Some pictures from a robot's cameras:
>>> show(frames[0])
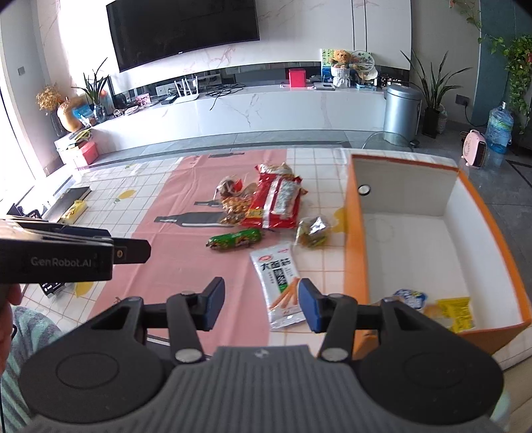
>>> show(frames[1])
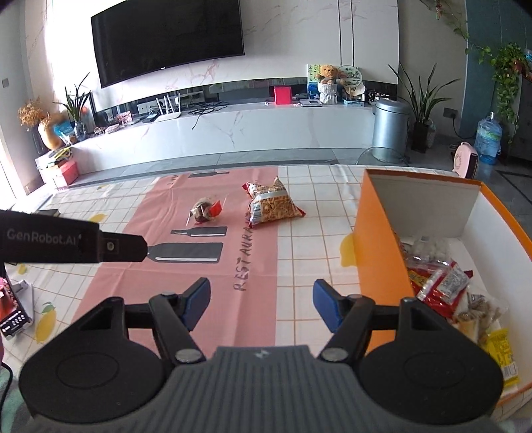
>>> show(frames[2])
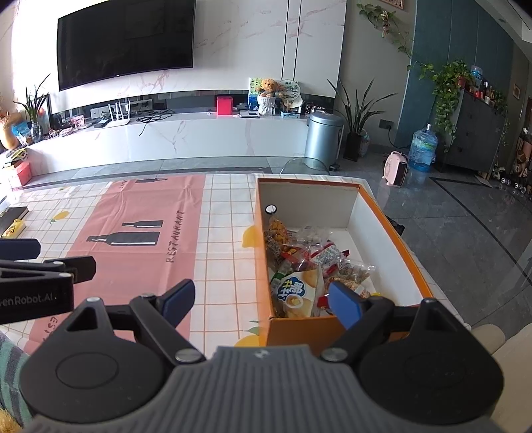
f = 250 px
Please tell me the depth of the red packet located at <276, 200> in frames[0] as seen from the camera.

Approximately 16.2 inches.

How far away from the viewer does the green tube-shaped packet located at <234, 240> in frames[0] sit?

Somewhere near 15.7 inches.

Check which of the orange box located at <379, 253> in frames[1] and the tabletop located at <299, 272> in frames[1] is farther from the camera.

the tabletop

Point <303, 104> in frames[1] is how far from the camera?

Approximately 61.5 inches.

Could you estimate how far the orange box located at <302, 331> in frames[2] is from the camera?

The camera is 9.6 inches from the orange box located at <302, 331> in frames[2].

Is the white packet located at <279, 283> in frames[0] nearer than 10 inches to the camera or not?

No

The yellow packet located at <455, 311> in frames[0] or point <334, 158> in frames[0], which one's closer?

The yellow packet located at <455, 311> in frames[0] is nearer the lens.

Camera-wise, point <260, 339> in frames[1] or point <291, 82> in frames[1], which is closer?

Looks like point <260, 339> in frames[1].

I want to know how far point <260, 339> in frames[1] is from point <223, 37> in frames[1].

That's roughly 70.5 inches.

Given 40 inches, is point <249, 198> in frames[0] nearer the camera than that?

Yes

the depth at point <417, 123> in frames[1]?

61.5 inches, roughly.

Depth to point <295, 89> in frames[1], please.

67.5 inches or so.

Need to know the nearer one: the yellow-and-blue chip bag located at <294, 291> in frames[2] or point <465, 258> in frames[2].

Looks like the yellow-and-blue chip bag located at <294, 291> in frames[2].

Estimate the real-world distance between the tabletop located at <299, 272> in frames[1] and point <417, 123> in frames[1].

approx 74.7 inches

